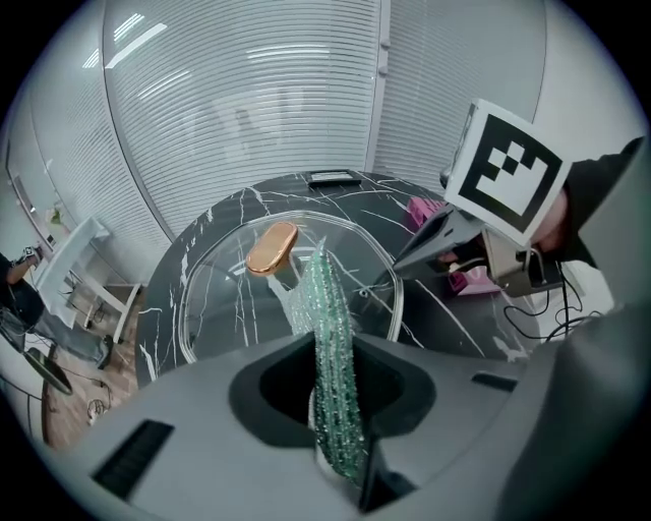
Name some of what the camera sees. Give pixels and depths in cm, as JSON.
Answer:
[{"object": "soft green scrubber", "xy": [329, 304], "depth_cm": 10.0}]

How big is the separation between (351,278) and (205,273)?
21.9 cm

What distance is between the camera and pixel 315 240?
9.78 inches

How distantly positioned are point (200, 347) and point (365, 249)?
0.259 m

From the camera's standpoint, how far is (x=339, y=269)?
210 millimetres

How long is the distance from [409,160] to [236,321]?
790 millimetres

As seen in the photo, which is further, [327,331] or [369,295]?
[369,295]

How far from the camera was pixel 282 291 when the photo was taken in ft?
0.609

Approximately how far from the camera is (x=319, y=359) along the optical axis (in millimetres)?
84

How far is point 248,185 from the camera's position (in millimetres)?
570

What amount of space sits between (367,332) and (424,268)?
93 mm

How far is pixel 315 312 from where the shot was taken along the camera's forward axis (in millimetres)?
98

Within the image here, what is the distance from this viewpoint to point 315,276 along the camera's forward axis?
0.108 meters

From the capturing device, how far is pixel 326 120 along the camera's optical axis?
0.423 metres

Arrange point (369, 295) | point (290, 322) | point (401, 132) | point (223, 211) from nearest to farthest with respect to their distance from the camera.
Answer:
point (290, 322) < point (369, 295) < point (223, 211) < point (401, 132)

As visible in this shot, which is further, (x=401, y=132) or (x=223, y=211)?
(x=401, y=132)

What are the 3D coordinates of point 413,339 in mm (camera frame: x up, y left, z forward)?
(-89, -99, 146)

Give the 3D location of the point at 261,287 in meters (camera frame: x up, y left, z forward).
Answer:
(-0.036, 0.082, 0.189)
